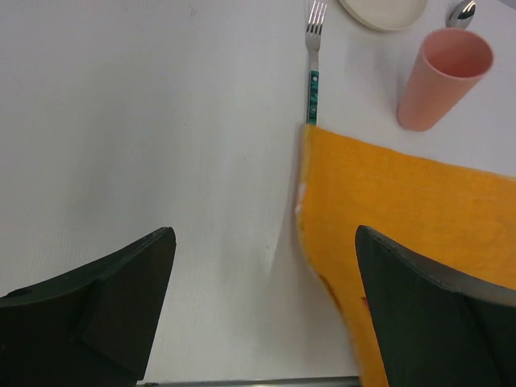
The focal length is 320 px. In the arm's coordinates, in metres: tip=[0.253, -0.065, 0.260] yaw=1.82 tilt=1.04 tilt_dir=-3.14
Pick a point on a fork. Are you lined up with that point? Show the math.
Fork: pixel (314, 28)
Going straight down, the gripper lands at: (189, 233)
Error right in the picture ≈ 0.172 m
Error up in the picture ≈ 0.297 m
Picture right, in the arm's axes = (cos(yaw), sin(yaw)) = (cos(1.82), sin(1.82)) = (-0.247, 0.969)
Picture up, in the arm's axes = (-sin(yaw), cos(yaw)) = (-0.969, -0.247)
Move = error right · picture right + error up · picture up = 0.172 · (-0.247, 0.969) + 0.297 · (-0.969, -0.247) = (-0.330, 0.093) m
Goal = tip + move = (0.253, -0.065) + (-0.330, 0.093) = (-0.077, 0.028) m
Distance to move = √((-0.330)² + 0.093²) = 0.343 m
Lined up (within 0.02 m)? 0.343 ≥ 0.02, so no
